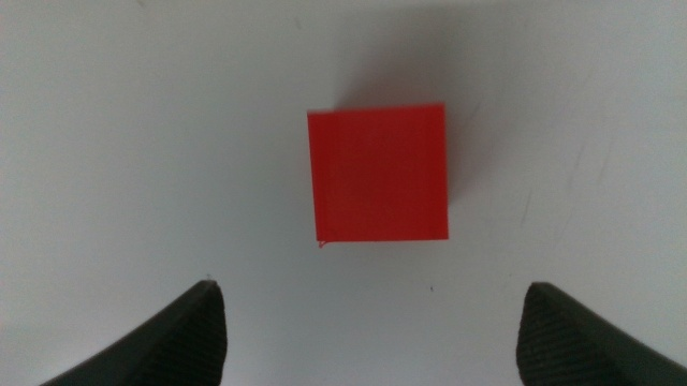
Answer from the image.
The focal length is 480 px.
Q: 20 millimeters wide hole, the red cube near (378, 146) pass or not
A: no
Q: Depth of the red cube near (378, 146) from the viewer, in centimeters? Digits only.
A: 17.4
